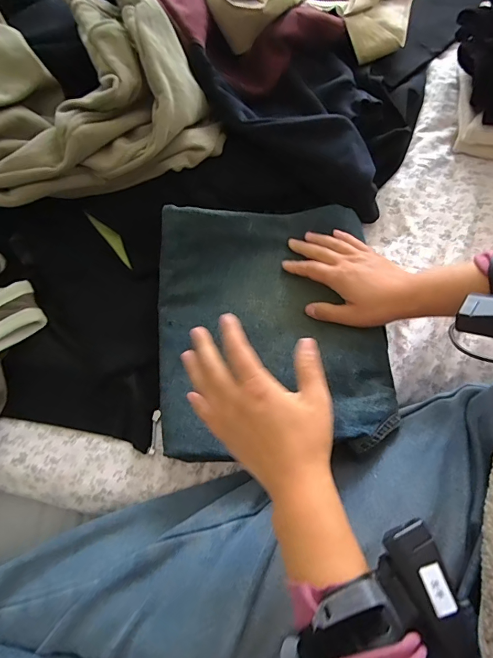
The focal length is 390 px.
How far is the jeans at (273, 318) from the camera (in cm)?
41.7
